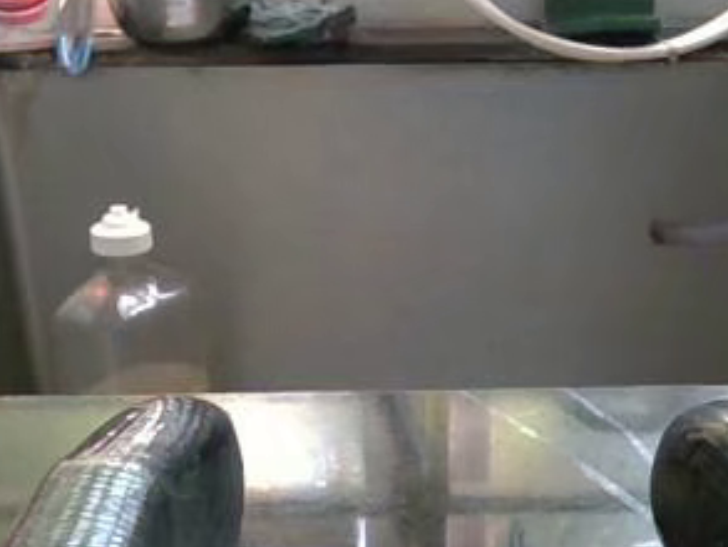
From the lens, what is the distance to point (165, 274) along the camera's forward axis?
19.55 inches

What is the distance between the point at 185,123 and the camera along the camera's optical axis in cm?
55.1

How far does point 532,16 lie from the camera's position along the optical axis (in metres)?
0.581

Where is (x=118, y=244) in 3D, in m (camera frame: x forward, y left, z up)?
(0.473, 0.114, 0.013)

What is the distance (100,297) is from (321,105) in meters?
0.160

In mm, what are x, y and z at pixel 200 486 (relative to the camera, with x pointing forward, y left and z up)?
(86, 14, -18)

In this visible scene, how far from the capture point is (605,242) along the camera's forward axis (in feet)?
1.875

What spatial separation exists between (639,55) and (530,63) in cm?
5.6

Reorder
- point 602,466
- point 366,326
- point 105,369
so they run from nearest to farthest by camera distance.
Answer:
point 602,466, point 105,369, point 366,326

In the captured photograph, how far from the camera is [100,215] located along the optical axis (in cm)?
56.7

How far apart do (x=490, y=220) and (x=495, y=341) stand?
2.91 inches

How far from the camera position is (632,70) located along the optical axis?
54.1 centimetres

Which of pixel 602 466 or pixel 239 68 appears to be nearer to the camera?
pixel 602 466

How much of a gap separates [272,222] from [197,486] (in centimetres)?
48.8

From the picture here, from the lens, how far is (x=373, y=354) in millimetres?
594

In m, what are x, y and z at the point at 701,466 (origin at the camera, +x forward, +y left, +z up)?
(0.092, -0.031, -0.018)

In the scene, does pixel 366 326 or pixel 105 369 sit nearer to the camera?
pixel 105 369

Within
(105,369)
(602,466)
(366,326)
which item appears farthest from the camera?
(366,326)

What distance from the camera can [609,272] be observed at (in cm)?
57.7

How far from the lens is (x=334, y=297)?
0.583 meters

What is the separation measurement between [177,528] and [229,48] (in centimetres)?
49.2

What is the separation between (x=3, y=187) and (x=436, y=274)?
241 millimetres
